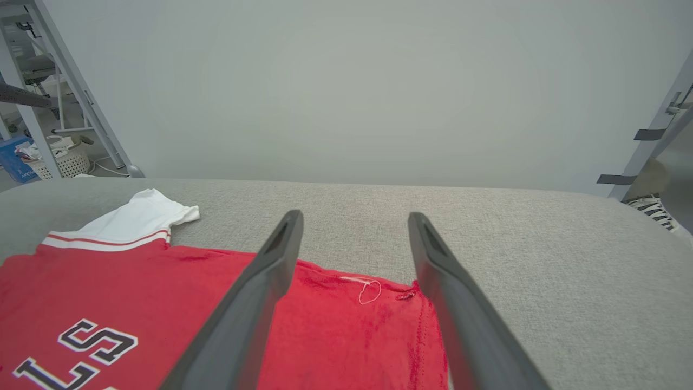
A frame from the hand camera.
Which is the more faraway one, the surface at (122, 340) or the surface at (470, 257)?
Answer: surface at (470, 257)
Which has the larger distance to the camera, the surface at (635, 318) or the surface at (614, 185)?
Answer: surface at (614, 185)
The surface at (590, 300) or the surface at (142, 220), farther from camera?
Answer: surface at (142, 220)
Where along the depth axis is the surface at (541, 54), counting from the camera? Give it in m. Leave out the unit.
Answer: 0.407
